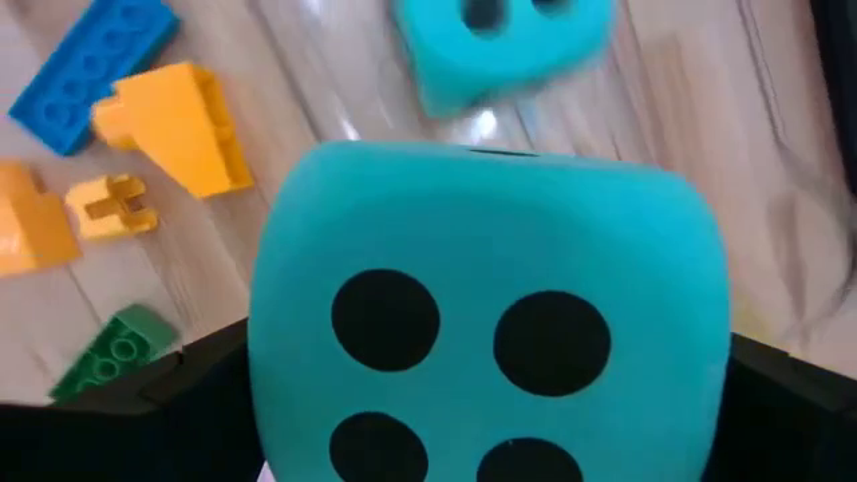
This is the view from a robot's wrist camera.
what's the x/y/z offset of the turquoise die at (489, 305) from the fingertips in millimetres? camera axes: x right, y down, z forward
-2, -9, -45
